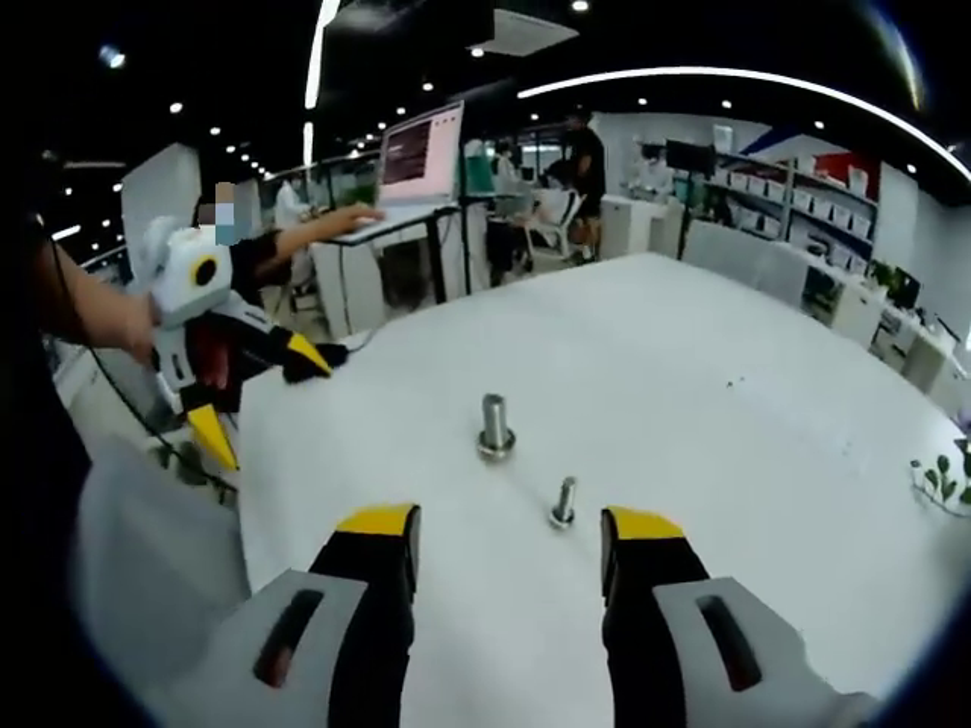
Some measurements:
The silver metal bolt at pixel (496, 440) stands 63 mm high.
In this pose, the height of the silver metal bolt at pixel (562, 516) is 49 mm.
